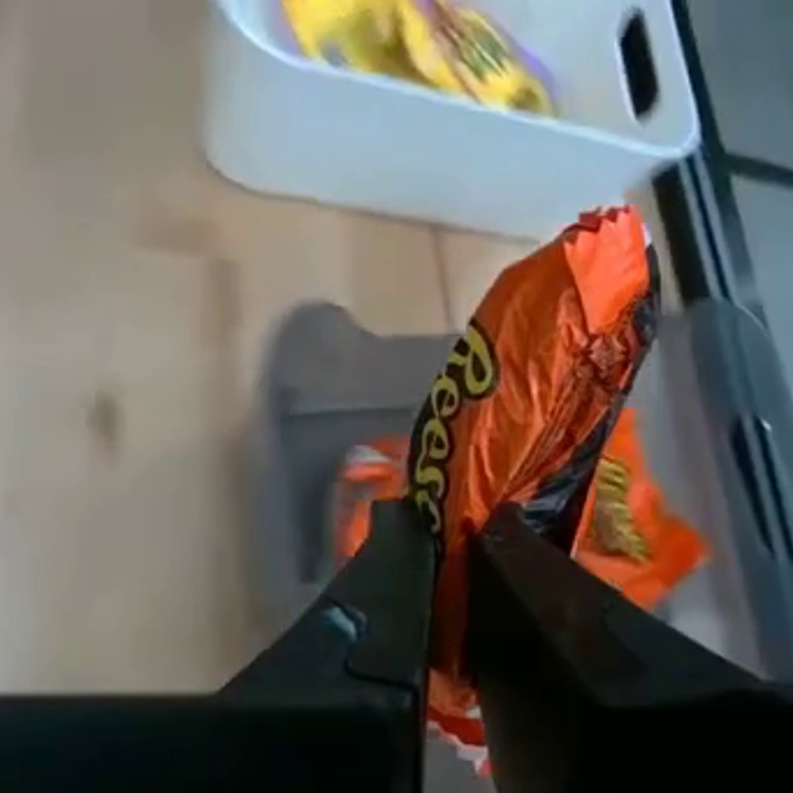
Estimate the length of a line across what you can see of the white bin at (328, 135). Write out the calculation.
Real size ≈ 19.7 cm
Edge pixels: (205, 119), (696, 119)
Apparent size = 696 − 205 = 491 px
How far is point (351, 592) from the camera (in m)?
0.075
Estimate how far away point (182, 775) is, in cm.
3.5
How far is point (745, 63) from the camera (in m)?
1.994
